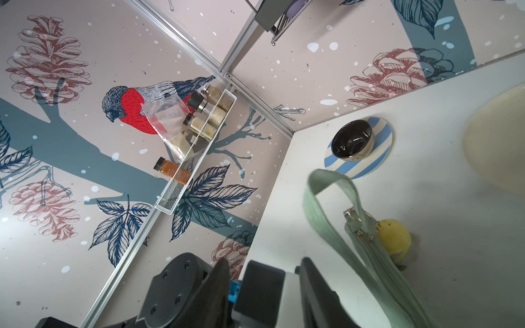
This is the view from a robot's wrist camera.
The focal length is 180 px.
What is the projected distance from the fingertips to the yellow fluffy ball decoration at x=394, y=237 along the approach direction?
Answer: Looks like 15.8 cm.
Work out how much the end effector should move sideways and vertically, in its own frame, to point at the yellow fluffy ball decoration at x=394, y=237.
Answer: Shift 21.4 cm right and 15.2 cm down.
